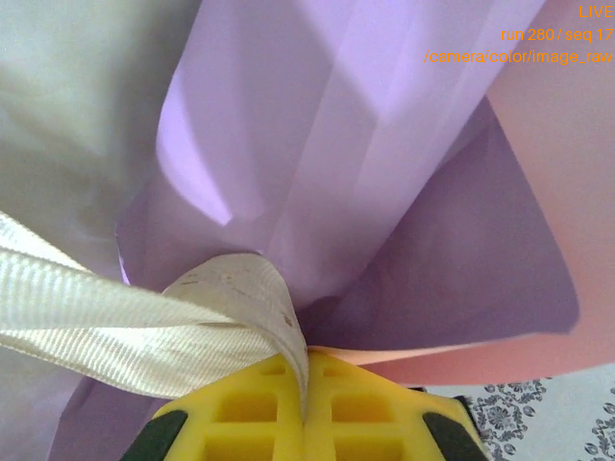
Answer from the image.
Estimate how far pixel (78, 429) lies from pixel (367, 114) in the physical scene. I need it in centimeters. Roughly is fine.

About 13 cm

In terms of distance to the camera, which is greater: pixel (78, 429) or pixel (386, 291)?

Pixel (78, 429)

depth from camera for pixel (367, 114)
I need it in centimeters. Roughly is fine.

About 7 cm

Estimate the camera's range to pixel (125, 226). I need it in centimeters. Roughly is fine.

About 10 cm

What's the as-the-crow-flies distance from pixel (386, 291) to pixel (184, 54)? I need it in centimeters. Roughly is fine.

About 7 cm

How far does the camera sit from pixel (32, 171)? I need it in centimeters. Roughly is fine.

About 8 cm

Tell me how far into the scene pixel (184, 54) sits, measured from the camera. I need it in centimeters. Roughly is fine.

About 7 cm

